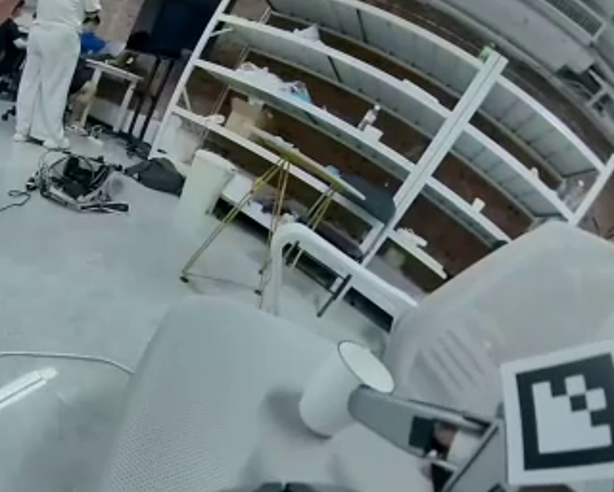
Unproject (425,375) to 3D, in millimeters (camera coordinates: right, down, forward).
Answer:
(213, 215, 455)

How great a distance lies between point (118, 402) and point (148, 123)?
3086mm

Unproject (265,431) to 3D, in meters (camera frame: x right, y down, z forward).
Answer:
(-0.040, 0.185, 0.248)

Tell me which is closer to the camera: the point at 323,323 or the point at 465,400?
the point at 465,400

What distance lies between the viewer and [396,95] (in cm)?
199.4

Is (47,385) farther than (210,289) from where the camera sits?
No

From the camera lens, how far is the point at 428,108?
1.840 metres

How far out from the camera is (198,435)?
206mm

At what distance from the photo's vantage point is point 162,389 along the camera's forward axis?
0.763ft

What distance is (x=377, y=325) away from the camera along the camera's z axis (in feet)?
6.398

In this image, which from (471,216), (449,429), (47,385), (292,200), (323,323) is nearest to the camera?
(449,429)

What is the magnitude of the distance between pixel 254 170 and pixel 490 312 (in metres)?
2.423

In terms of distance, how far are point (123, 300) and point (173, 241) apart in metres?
0.625

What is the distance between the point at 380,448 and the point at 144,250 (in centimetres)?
123.9

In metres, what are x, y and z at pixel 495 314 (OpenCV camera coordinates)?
(0.304, 0.091, 0.416)

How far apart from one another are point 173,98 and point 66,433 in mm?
2531

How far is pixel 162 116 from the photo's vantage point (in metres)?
2.882

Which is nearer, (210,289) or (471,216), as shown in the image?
(210,289)

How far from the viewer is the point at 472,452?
0.387 feet

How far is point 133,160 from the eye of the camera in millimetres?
2438

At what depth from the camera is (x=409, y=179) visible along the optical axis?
184.0 cm

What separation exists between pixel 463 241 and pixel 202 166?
206.9 cm

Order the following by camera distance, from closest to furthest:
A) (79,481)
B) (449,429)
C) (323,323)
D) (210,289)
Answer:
1. (449,429)
2. (79,481)
3. (210,289)
4. (323,323)
